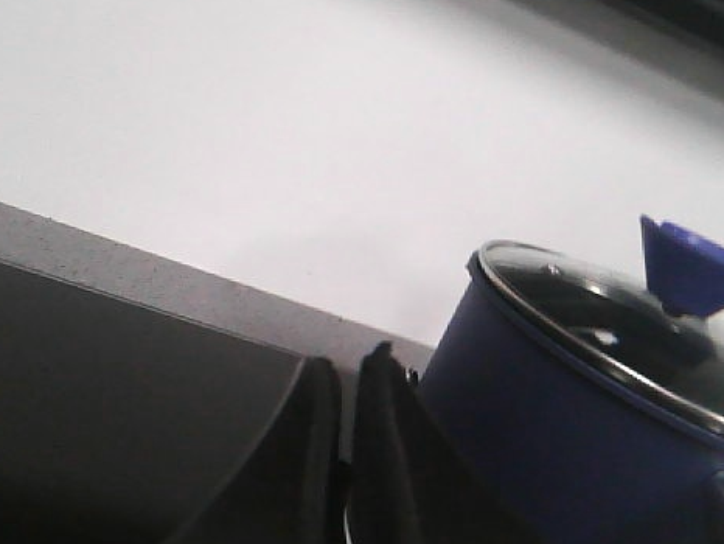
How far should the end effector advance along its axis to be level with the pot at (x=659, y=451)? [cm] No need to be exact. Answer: 12cm
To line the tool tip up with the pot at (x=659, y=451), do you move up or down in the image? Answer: down
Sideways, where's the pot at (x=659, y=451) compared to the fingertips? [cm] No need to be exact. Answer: 11cm to the right
